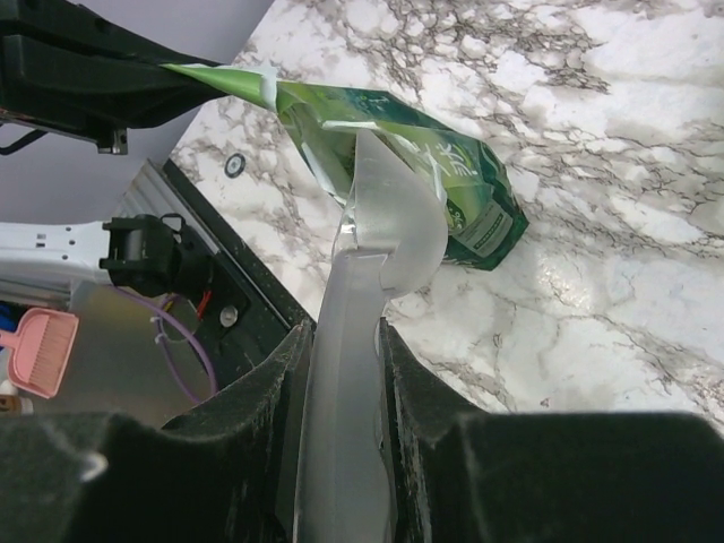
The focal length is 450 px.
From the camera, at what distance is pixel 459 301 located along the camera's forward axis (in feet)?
1.484

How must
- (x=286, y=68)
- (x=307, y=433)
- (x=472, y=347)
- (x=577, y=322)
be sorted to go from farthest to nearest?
1. (x=286, y=68)
2. (x=472, y=347)
3. (x=577, y=322)
4. (x=307, y=433)

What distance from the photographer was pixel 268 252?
595 millimetres

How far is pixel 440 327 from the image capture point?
455mm

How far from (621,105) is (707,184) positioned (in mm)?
108

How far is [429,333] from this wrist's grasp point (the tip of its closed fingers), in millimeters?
322

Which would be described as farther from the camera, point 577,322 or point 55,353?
point 55,353

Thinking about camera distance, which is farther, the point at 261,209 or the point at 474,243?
the point at 261,209

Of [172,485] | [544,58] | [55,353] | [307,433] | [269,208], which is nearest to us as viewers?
[172,485]

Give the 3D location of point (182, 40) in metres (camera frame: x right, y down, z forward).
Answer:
(-0.289, -0.370, 0.697)

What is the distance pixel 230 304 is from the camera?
0.602 meters

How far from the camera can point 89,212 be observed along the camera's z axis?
77.9cm

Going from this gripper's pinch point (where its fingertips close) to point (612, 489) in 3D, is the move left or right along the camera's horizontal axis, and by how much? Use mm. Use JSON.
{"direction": "right", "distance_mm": 23}

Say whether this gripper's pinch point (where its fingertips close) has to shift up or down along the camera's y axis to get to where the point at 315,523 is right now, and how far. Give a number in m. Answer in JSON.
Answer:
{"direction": "down", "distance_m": 0.038}

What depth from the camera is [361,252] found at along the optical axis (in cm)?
17.0

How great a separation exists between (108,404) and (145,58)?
1.987 ft

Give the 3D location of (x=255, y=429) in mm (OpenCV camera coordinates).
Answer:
(-17, 24, 69)

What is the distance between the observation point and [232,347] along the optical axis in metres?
0.584

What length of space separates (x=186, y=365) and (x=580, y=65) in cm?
60.5

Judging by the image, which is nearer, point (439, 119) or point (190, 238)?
point (439, 119)

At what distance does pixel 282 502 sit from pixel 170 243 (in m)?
0.519

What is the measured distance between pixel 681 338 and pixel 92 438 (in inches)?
16.77

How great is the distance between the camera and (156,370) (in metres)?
0.644

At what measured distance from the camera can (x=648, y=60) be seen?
1.369 feet

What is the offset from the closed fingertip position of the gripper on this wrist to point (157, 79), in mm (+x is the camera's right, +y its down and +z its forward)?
(-113, -131, 103)

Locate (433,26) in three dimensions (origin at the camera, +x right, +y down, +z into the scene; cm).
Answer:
(8.6, -30.9, 55.0)

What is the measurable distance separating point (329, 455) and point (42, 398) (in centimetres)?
87.9
